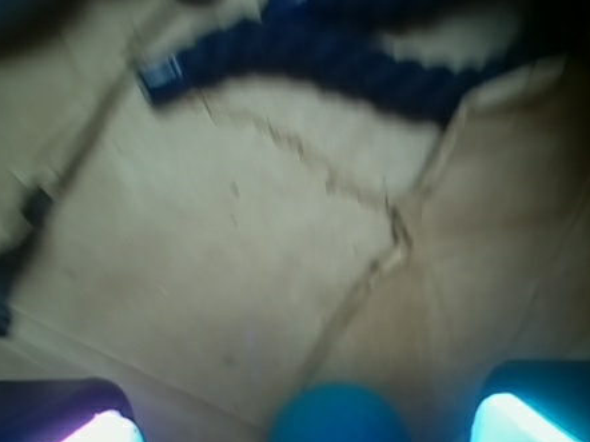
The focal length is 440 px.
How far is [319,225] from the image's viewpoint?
0.483 ft

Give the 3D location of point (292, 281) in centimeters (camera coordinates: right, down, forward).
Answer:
(-0.1, 2.0, 14.6)

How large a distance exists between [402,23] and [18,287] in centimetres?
15.3

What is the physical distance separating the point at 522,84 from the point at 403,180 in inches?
1.74

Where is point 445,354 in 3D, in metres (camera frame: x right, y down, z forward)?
(0.050, 0.044, 0.144)

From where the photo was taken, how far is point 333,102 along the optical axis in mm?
149

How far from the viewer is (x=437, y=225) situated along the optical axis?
0.470 ft

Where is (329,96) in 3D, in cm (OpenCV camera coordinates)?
(1.1, -4.1, 14.9)

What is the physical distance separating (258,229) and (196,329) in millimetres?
39

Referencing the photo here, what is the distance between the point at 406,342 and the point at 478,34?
0.342ft

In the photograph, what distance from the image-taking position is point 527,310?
0.468ft

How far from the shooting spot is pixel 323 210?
0.148m

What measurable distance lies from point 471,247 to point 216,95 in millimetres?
98

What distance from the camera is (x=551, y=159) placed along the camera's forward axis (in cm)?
14.1

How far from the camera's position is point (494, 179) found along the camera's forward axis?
0.141 meters

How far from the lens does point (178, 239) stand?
0.145 metres

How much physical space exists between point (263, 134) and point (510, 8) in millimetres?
91

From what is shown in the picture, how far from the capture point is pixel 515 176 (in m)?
0.142
